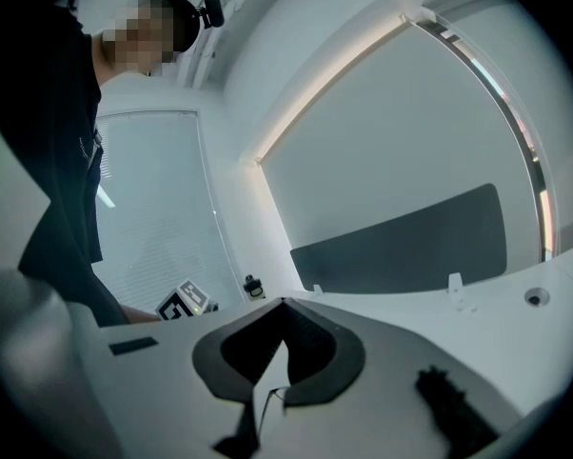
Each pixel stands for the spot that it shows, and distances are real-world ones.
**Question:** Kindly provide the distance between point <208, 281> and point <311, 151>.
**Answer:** 911 millimetres

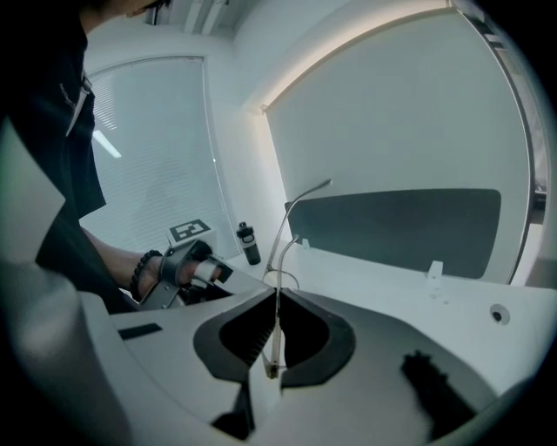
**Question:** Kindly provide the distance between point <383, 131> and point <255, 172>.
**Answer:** 718 millimetres

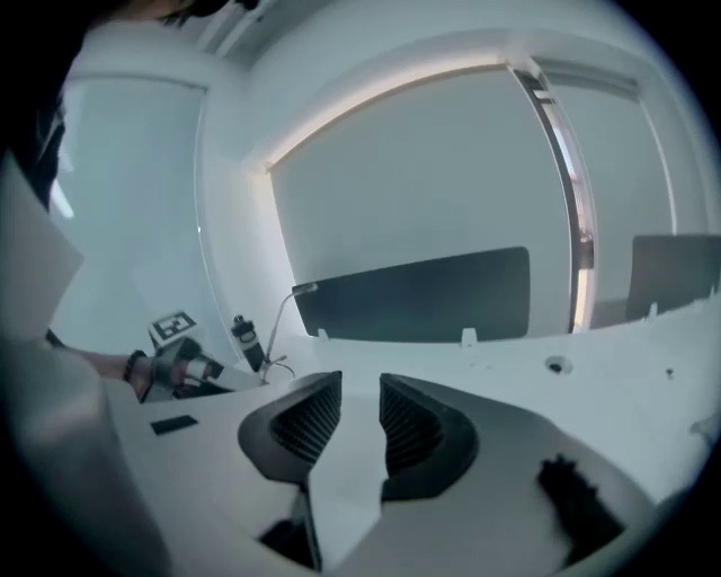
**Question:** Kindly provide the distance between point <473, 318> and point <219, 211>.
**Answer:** 1070 millimetres

